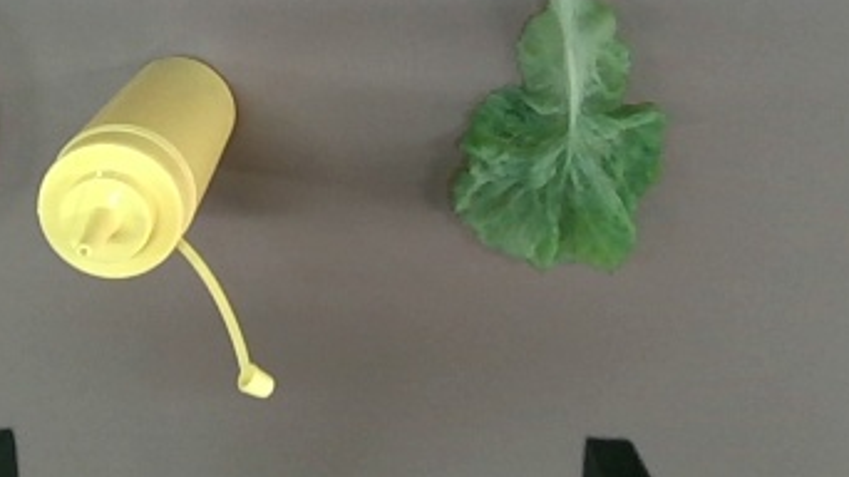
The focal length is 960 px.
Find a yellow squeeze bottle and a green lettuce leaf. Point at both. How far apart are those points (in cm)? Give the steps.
Yellow squeeze bottle: at (122, 192), depth ≈ 39.4 cm
Green lettuce leaf: at (562, 155), depth ≈ 54.5 cm
Gap in the image plane ≈ 21.0 cm
Depth gap = 54.5 - 39.4 = 15.1 cm
Straight-line distance = √(gap in the image plane² + depth gap²) = √(21.0² + 15.1²) = 25.9 cm
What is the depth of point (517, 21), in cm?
54.2
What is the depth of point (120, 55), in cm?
55.3
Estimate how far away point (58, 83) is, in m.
0.56
